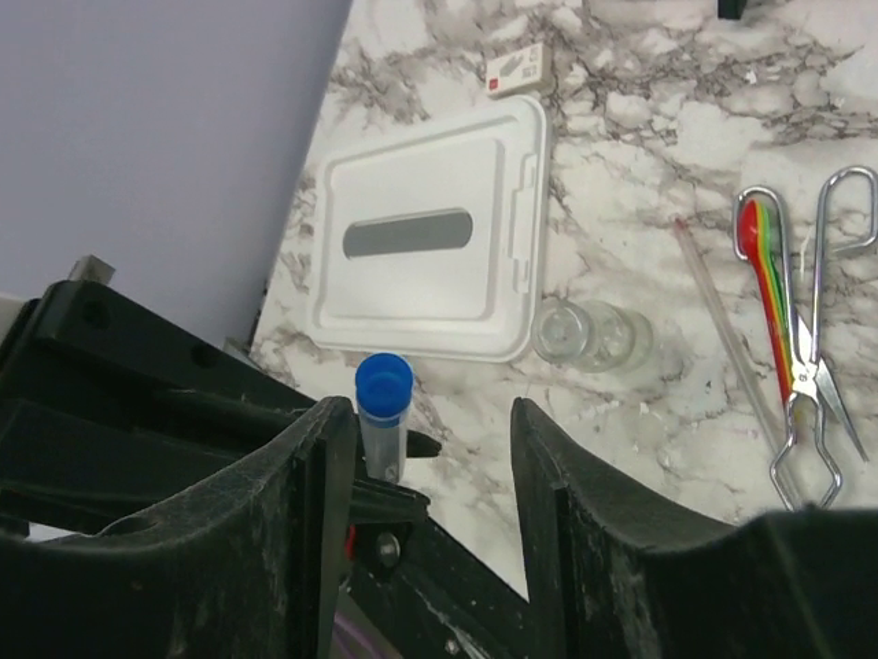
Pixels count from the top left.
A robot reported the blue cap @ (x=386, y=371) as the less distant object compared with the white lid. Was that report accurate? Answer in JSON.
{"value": "yes"}
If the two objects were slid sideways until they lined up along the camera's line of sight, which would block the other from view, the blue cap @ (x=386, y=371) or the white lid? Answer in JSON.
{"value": "the blue cap"}
